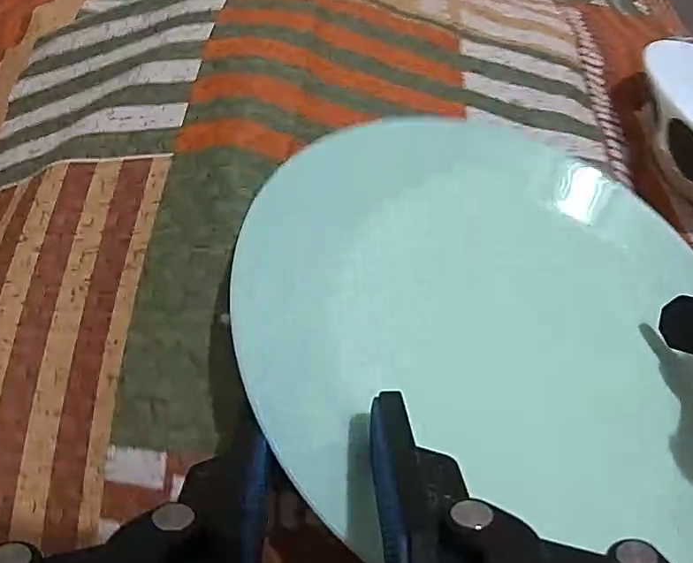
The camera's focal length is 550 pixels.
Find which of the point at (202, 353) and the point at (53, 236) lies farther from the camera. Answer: The point at (53, 236)
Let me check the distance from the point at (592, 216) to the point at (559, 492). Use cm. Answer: ~10.0 cm
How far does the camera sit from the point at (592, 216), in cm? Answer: ~18.3 cm
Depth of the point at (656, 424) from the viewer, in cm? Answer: ~15.2 cm
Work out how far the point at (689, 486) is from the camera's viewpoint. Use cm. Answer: ~14.2 cm
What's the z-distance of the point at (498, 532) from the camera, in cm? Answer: ~7.7 cm
